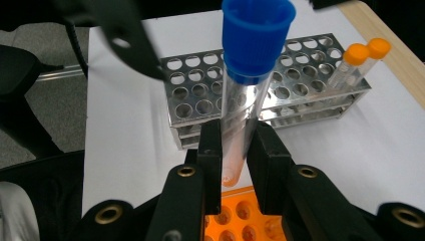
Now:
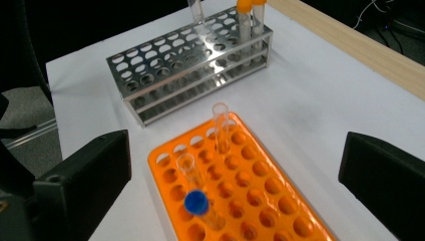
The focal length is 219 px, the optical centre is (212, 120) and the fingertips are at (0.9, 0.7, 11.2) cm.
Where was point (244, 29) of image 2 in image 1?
[336, 77]
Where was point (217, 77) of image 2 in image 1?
[284, 118]
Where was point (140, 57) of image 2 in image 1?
[201, 74]
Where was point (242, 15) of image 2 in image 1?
[345, 64]
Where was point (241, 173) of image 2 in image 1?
out of view
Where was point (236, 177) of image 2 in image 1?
out of view
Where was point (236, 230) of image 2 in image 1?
out of view
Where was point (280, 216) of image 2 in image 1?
out of view
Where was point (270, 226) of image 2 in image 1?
out of view
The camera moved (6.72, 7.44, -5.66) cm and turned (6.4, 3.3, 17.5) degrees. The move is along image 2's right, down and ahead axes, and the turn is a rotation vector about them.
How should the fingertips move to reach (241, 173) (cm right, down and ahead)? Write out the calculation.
In image 1: out of view, so can't triangulate
Estimated depth ≈ 23.8 cm
Right of the camera = (x − centre x) × depth / focal length = (241 − 212) × 23.8 / 219 = 3.2 cm
Down from the camera = (y − centre y) × depth / focal length = (173 − 120) × 23.8 / 219 = 5.8 cm
Offset = (right, down, depth) − fingertips = (3.2, 5.8, 23.8) − (0.9, 0.7, 11.2) = (2.3, 5.1, 12.6) cm
Is that point where the fingertips would close? no
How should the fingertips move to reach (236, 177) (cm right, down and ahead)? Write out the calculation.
In image 1: out of view, so can't triangulate
Estimated depth ≈ 23.6 cm
Right of the camera = (x − centre x) × depth / focal length = (236 − 212) × 23.6 / 219 = 2.6 cm
Down from the camera = (y − centre y) × depth / focal length = (177 − 120) × 23.6 / 219 = 6.1 cm
Offset = (right, down, depth) − fingertips = (2.6, 6.1, 23.6) − (0.9, 0.7, 11.2) = (1.7, 5.4, 12.4) cm
Is that point where the fingertips would close? no
